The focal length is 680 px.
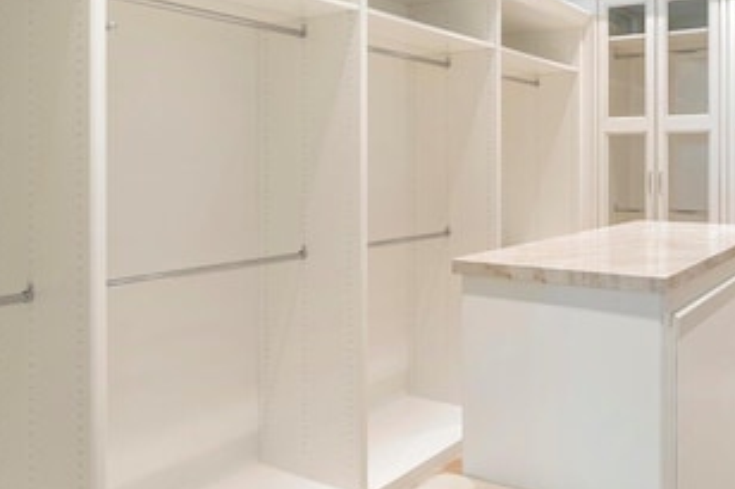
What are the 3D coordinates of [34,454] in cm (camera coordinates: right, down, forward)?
(-81, 52, 206)

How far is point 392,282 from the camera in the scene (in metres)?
3.48

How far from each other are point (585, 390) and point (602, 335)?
134 millimetres

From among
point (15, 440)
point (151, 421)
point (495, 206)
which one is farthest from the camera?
point (495, 206)

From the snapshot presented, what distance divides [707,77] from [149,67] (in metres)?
2.71

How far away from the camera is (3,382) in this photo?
2143 millimetres

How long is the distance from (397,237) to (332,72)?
1.12m

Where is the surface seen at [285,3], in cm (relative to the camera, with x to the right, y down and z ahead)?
(-27, -83, 236)

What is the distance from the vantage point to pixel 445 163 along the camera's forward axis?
341 cm

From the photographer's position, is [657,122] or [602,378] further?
[657,122]

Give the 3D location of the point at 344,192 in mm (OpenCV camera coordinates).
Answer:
(-63, -195, 2491)

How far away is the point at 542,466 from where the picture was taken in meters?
1.59

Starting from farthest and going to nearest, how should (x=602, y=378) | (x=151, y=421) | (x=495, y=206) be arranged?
(x=495, y=206)
(x=151, y=421)
(x=602, y=378)

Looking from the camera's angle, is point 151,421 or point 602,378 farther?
point 151,421

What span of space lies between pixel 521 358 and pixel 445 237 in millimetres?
1829

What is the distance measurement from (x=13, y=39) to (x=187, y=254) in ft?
2.94

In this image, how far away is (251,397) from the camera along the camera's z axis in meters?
2.89

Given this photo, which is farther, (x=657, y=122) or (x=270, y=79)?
(x=657, y=122)

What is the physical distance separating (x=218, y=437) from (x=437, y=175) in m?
1.51

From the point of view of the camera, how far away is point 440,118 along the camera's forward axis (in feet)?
11.1

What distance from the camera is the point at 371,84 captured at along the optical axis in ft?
10.8

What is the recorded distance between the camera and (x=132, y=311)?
8.34ft

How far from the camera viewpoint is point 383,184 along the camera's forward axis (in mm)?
3373
